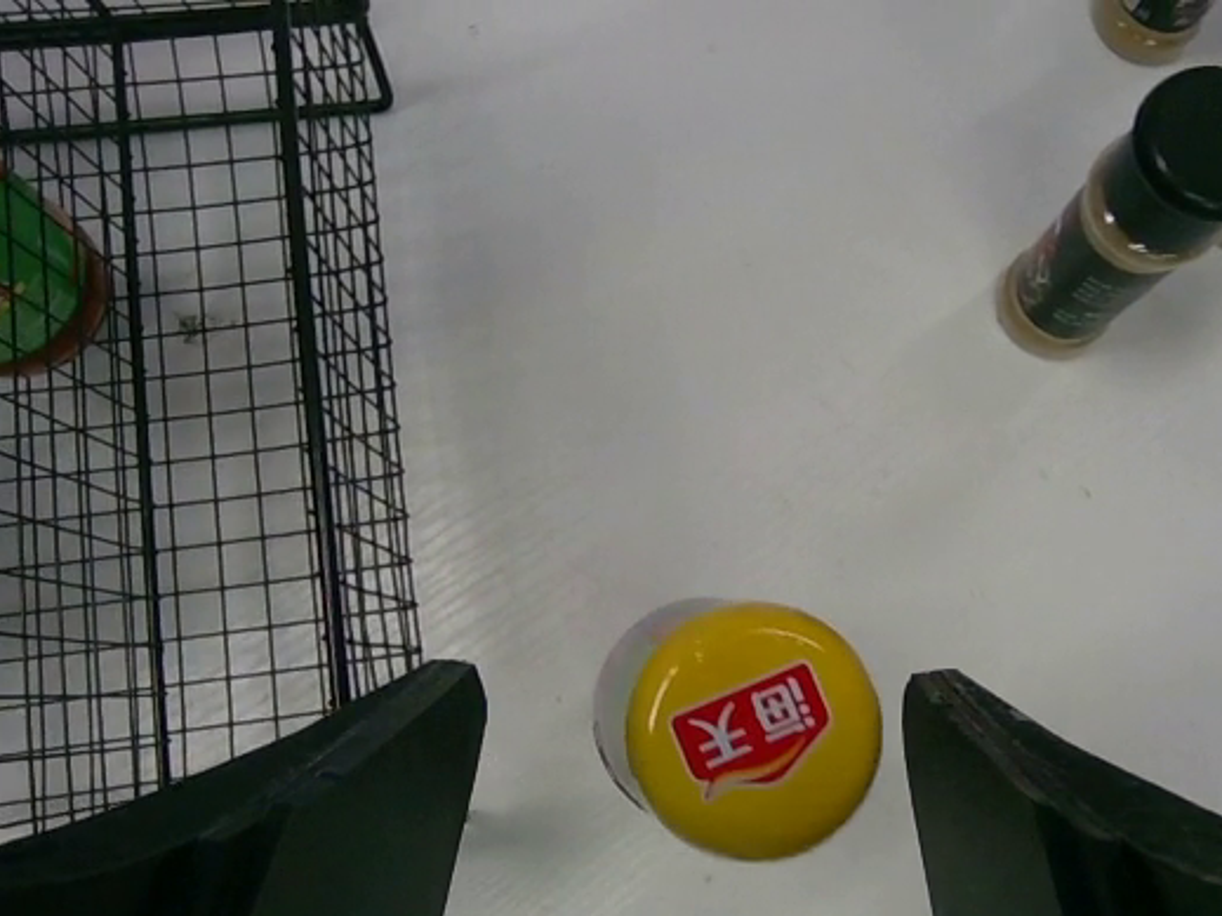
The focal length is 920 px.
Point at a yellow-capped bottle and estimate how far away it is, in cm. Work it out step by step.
Position in the image: (740, 728)
Edge pixels: (727, 855), (747, 603)
Size in pixels = sqrt((747 - 727)^2 + (855 - 603)^2) = 253 px
Physical size ≈ 3.1 cm
Distance from the camera = focal length * physical size / size in pixels = 920 * 3.1 / 253 = 11.3 cm
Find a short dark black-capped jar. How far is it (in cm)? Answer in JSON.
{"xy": [1147, 34], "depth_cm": 32.6}
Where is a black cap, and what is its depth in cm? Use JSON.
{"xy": [1206, 163], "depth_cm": 22.1}
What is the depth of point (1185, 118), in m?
0.222
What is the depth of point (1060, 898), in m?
0.081
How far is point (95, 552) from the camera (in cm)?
28.6
